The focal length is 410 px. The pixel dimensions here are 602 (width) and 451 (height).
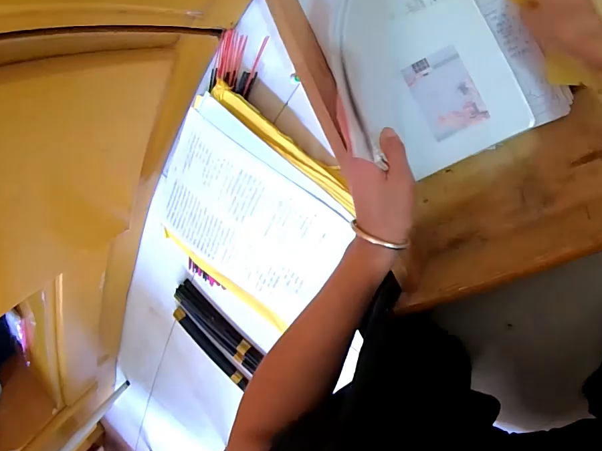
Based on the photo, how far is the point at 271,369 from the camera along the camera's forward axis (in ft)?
1.13

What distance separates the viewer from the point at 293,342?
0.34 m

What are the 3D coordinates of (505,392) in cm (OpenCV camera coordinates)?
(30.5, 26.6, 54.6)

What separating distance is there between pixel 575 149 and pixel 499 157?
0.289 ft

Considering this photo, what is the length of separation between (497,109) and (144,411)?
1.16 metres

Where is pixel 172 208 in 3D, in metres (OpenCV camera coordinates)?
(-0.210, -0.028, 0.639)

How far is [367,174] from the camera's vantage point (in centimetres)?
33.3

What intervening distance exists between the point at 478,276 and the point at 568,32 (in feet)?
0.82

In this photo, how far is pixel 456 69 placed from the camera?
0.37m

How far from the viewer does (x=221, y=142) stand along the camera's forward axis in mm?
548

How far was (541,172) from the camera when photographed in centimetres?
39.5

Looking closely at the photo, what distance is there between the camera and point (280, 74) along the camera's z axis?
1.718ft

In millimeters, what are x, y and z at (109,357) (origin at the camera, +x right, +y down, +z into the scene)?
(-518, 311, 939)

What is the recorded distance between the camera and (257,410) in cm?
33.4

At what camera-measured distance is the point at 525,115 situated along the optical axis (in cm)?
35.5
